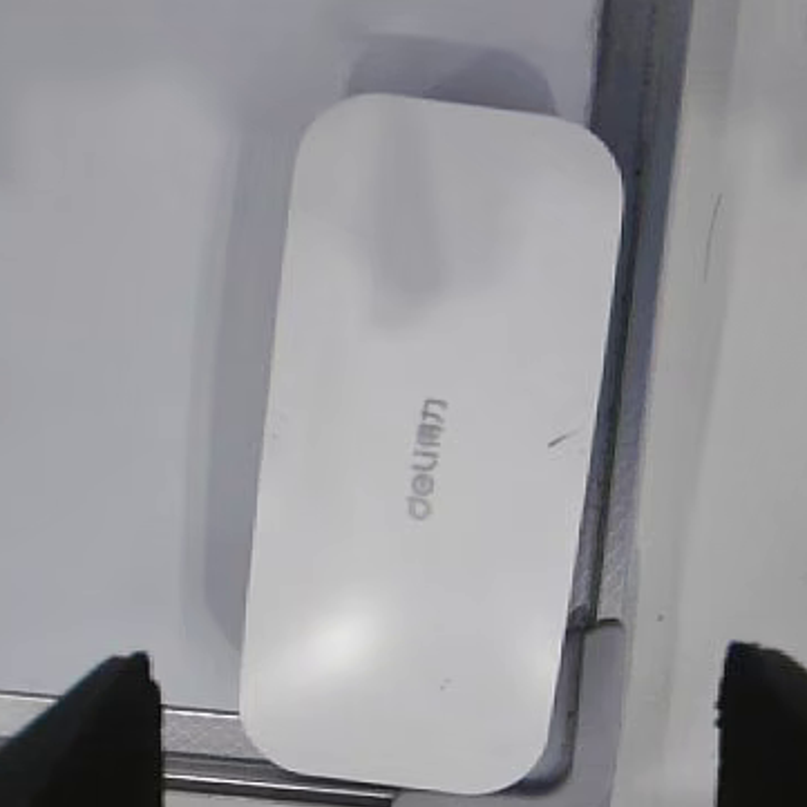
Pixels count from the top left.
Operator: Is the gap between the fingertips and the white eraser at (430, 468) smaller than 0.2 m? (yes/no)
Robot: Yes
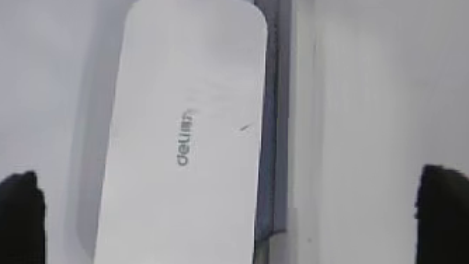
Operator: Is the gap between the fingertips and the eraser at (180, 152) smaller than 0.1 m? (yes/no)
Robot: No
